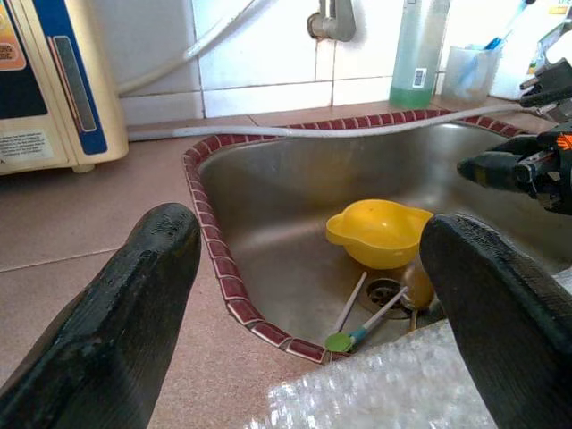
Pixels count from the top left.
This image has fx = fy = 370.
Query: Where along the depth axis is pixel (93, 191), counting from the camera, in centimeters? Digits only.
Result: 30.8
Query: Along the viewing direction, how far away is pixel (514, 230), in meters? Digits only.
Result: 0.474
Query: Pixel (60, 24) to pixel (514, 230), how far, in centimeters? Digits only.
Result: 53.2
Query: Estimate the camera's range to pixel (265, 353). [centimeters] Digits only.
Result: 17.4
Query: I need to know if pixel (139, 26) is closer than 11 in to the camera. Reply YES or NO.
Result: NO
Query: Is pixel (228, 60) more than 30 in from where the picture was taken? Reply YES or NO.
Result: NO
